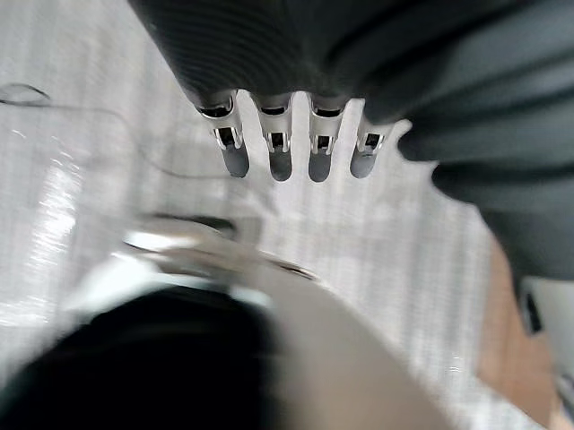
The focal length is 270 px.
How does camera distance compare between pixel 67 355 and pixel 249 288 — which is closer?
pixel 67 355

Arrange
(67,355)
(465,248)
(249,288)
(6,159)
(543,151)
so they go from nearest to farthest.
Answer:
(543,151), (67,355), (249,288), (6,159), (465,248)

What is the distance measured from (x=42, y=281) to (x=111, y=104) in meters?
0.396

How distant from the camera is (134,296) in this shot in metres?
0.245

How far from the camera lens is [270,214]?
61.8 cm

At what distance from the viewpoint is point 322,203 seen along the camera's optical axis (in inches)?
25.11

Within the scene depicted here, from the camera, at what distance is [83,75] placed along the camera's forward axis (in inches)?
22.19

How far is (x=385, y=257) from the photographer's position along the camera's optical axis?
671 mm

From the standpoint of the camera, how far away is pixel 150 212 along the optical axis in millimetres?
583

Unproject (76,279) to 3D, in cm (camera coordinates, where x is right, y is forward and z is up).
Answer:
(-45.9, 56.6, -11.7)

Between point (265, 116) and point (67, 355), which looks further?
point (67, 355)

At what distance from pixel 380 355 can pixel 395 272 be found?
1.753 feet

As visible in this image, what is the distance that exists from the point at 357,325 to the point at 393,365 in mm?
39

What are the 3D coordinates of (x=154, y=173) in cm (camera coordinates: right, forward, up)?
(-30.4, 58.3, 10.9)

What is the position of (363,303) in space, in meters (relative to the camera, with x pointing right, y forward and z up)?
(0.166, 0.666, -0.195)

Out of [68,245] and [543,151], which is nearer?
[543,151]

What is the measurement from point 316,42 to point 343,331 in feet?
0.593

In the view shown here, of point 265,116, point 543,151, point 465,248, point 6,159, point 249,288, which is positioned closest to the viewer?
point 543,151

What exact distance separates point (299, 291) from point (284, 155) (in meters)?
0.121

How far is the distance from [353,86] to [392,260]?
0.659 meters

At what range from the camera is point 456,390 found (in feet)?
2.321

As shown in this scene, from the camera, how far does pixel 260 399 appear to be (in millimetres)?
156

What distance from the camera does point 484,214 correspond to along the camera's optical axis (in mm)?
81
